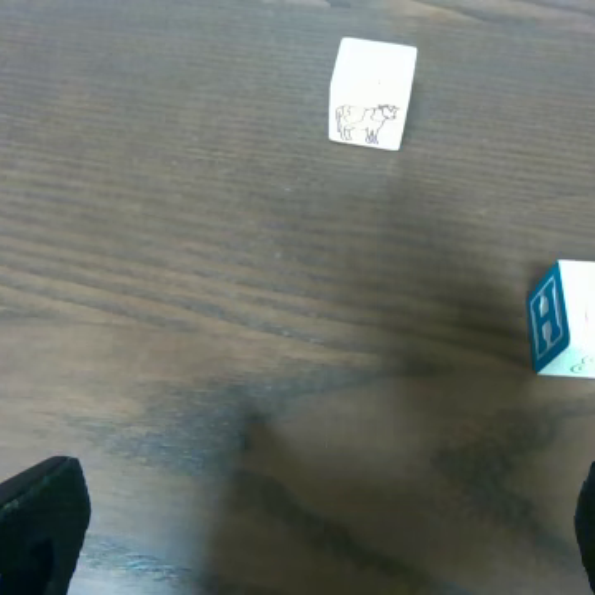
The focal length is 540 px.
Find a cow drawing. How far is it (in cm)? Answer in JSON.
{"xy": [354, 118], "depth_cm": 21.1}
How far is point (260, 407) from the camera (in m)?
0.178
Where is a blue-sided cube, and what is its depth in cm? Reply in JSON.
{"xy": [546, 304], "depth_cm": 17.7}
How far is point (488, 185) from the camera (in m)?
0.219
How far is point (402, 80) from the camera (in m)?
0.202
